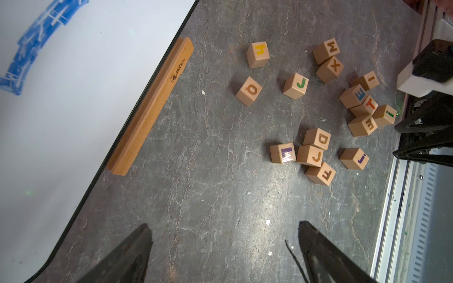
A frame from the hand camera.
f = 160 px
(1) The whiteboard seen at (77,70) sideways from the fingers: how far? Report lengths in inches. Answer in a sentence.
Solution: The side-to-side move that centers the gripper on the whiteboard seen at (77,70) is 5.0 inches to the left.
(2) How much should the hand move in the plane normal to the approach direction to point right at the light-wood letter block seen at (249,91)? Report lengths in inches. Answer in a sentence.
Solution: The in-plane displacement from the gripper axis to the light-wood letter block seen at (249,91) amounts to 1.6 inches to the right and 1.4 inches up.
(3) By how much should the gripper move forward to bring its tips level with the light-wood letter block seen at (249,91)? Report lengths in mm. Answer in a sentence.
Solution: The approach-axis offset between the TCP and the light-wood letter block seen at (249,91) is 208 millimeters.
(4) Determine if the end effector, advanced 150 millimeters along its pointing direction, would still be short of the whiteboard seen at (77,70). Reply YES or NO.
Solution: NO
